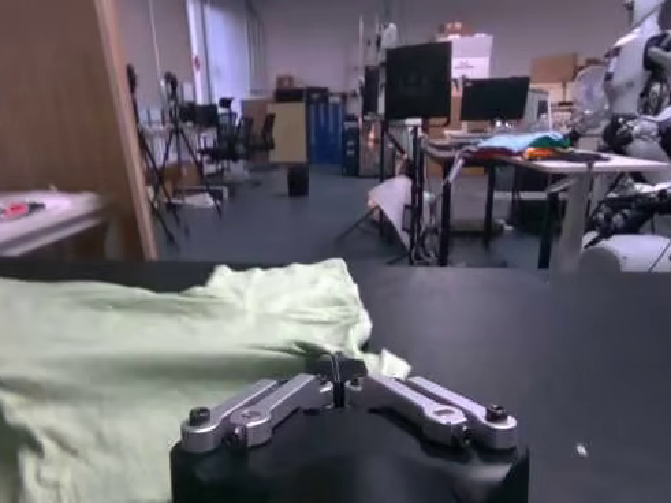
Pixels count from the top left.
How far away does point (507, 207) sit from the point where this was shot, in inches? Approximately 157.8 inches.
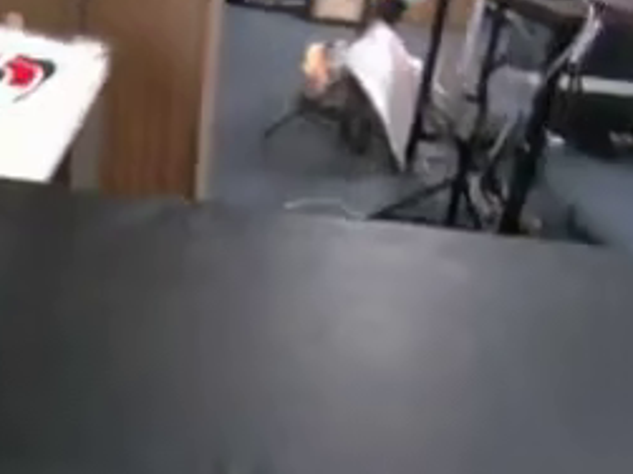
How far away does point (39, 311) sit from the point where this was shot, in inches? Approximately 17.2 inches.
